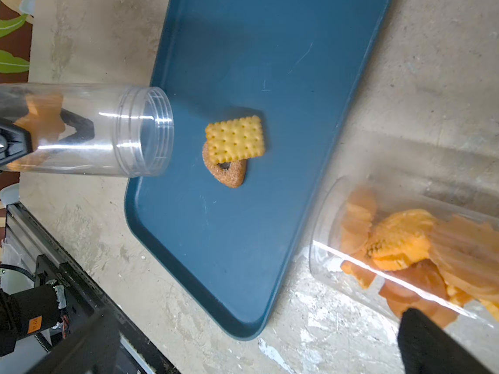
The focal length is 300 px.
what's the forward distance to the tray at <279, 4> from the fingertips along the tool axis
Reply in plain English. The approach-axis offset between the TCP and the tray at <279, 4> is 20.8 cm.
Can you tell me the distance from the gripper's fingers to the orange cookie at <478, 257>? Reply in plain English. The orange cookie at <478, 257> lies roughly 11.1 cm from the fingertips.
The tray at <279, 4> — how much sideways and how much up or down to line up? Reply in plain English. The sideways and vertical offset from the gripper's axis to the tray at <279, 4> is 1.7 cm to the right and 8.6 cm up.
